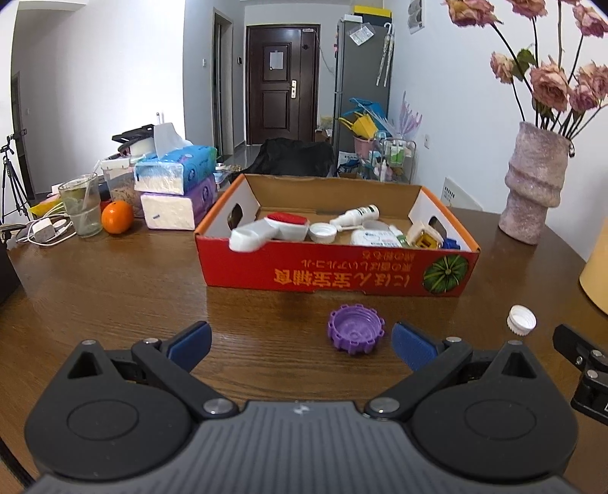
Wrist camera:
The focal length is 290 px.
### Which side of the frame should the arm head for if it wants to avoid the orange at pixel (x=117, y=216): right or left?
right

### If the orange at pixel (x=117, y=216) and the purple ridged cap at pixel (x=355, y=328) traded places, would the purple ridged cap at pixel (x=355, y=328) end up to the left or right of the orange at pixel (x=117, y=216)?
left

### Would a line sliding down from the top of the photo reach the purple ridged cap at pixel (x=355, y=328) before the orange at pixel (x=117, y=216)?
no

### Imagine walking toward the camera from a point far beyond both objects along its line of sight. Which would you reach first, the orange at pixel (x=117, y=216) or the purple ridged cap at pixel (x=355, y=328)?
the orange

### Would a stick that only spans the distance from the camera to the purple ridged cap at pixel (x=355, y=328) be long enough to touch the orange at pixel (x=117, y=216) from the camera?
no

